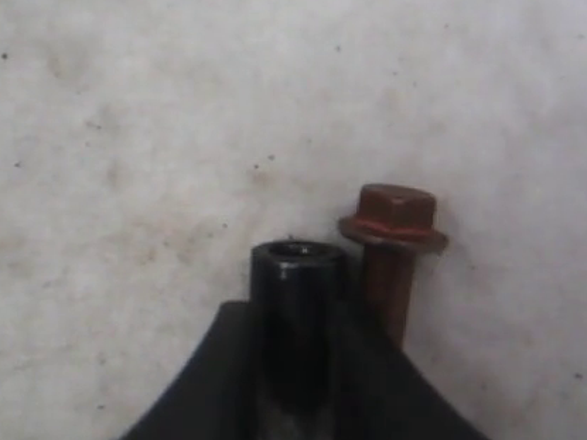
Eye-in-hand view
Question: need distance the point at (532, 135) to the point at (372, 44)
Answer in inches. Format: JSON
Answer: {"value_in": 1.4}

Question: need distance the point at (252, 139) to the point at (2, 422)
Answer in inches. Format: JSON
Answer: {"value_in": 2.9}

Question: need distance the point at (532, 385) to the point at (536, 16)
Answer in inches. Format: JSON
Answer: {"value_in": 2.9}

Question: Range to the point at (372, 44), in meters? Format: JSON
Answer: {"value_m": 0.133}

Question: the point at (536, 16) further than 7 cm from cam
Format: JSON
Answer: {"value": true}

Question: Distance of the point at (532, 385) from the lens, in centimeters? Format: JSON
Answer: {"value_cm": 14.1}

